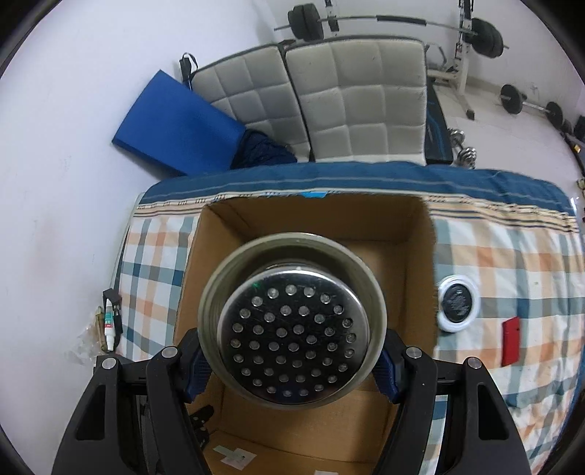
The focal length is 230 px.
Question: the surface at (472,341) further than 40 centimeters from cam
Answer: No.

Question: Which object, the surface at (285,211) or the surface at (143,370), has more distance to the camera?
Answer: surface at (285,211)

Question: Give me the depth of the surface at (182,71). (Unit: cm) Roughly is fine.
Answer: 58

